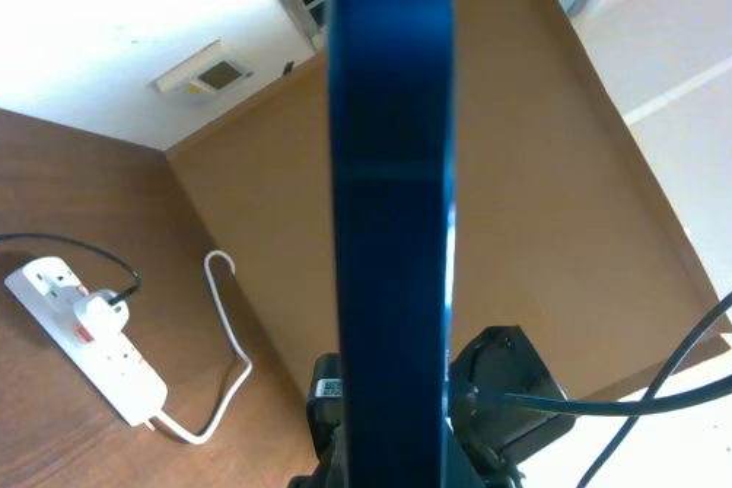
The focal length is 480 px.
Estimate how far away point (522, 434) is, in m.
0.279
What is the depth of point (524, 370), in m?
0.272
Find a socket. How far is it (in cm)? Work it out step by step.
Location: (73, 312)
Opposite edges: (35, 260), (163, 404)
Span in pixels = sqrt((163 - 35)^2 + (404 - 260)^2) = 193 px
Physical span: about 20.6 cm
Distance = focal length * physical span / span in pixels = 480 * 20.6 / 193 = 51.2 cm
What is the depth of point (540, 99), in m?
0.833
